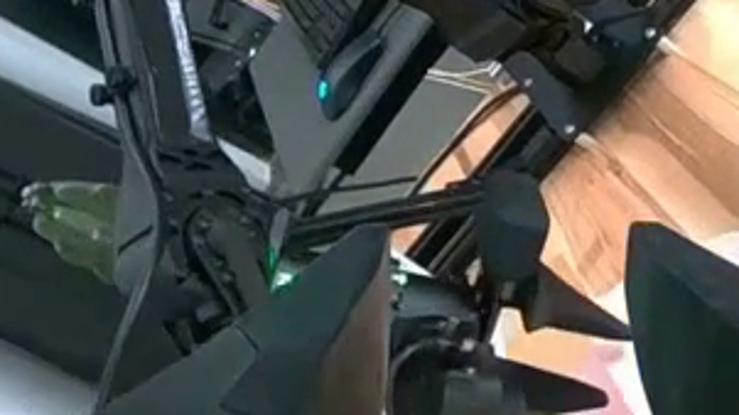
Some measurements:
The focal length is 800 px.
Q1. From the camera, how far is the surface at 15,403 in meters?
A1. 3.16

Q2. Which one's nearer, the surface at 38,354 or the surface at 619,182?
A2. surface at 619,182

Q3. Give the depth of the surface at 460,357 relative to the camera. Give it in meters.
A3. 0.38

